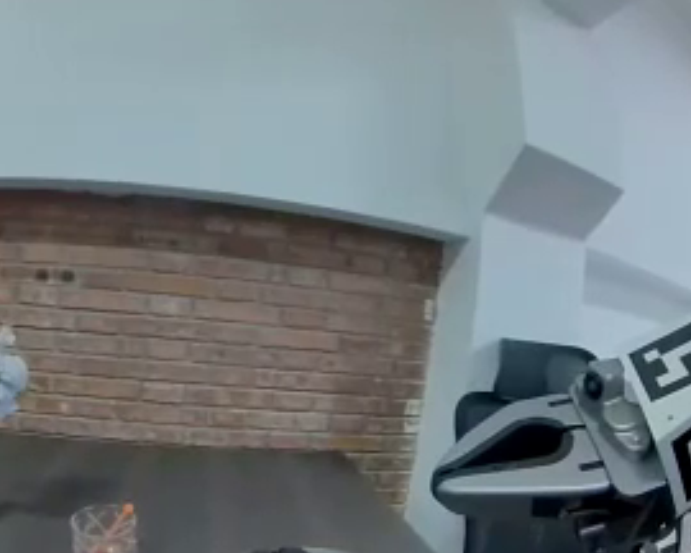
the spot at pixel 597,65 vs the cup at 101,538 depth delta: 709 mm
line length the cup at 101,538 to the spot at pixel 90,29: 1148 mm
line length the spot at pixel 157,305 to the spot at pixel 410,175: 762 mm
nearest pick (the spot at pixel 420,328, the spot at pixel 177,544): the spot at pixel 177,544
